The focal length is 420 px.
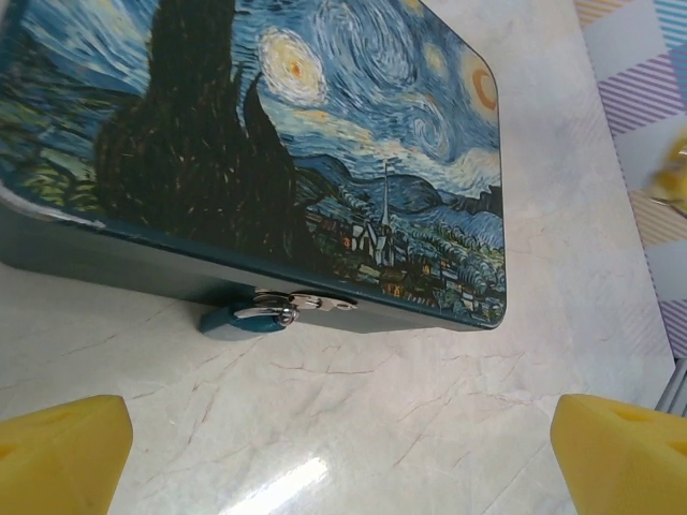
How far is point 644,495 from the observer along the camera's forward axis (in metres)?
0.068

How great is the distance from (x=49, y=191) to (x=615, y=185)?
25.38 inches

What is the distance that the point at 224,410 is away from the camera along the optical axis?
165 mm

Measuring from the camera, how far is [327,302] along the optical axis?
12.6 cm

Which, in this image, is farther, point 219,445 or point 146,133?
point 219,445

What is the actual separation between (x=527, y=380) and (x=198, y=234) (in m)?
0.300

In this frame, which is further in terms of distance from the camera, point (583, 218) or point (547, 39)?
point (547, 39)

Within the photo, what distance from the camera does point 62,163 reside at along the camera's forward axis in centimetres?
7.7

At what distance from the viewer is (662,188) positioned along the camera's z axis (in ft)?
0.445

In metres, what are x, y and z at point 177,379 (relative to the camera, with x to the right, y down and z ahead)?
(-0.059, 0.045, 0.155)

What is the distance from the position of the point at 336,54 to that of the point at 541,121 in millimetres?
373

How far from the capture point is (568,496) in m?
0.325

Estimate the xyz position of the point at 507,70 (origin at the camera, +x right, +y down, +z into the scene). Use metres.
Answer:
(0.161, -0.179, 0.397)

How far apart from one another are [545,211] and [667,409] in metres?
0.330

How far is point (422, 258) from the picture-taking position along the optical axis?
0.466 feet

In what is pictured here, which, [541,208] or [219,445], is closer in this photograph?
[219,445]

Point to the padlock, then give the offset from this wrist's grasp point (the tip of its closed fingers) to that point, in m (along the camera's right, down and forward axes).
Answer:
(231, 320), offset (-0.038, -0.014, 0.055)

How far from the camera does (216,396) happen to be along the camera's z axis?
0.163m
